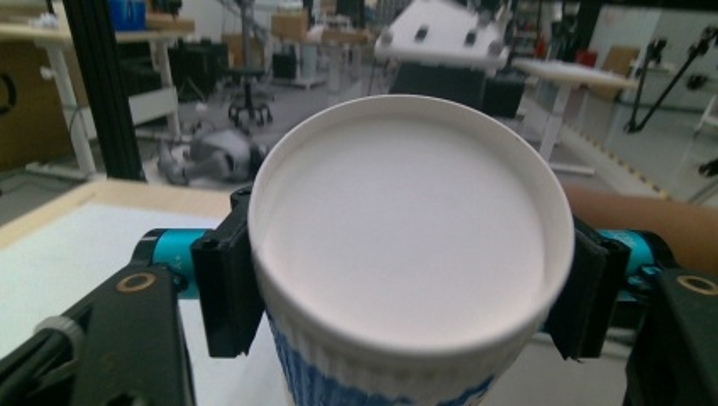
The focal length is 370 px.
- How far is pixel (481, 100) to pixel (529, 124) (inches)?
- around 136.7 inches
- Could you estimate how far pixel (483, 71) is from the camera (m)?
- around 0.151 meters
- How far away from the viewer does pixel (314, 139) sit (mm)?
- around 93 millimeters
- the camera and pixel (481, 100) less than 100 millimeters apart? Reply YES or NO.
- NO
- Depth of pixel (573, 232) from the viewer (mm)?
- around 77 millimeters
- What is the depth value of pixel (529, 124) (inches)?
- around 127.6 inches
